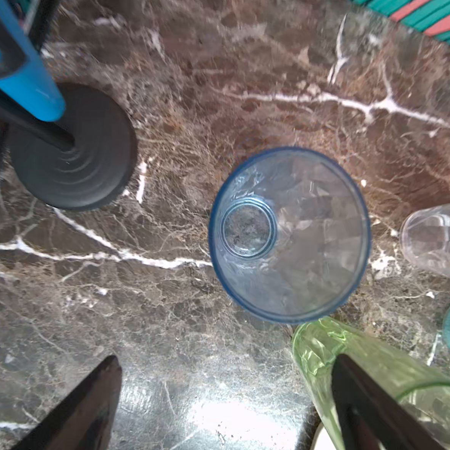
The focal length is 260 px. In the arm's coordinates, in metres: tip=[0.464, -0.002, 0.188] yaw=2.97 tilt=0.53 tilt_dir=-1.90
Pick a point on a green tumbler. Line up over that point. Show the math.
Green tumbler: pixel (401, 377)
Where the gripper would land: (210, 285)
Gap right in the image ~ 0.101 m
Gap up in the image ~ -0.026 m
Image right, in the arm's axes = (cos(yaw), sin(yaw)) = (cos(2.97), sin(2.97)) = (-0.985, 0.171)
Image up, in the arm's axes = (-sin(yaw), cos(yaw)) = (-0.171, -0.985)
Move = gap right * image right + gap up * image up = 0.101 * (-0.985, 0.171) + (-0.026) * (-0.171, -0.985) = (-0.095, 0.043) m
Target = tip + move = (0.464, -0.002) + (-0.095, 0.043) = (0.369, 0.041) m
Distance to move = sqrt((-0.095)**2 + 0.043**2) = 0.104 m
Lined up before moving (within 0.02 m)? 0.104 >= 0.02, so no
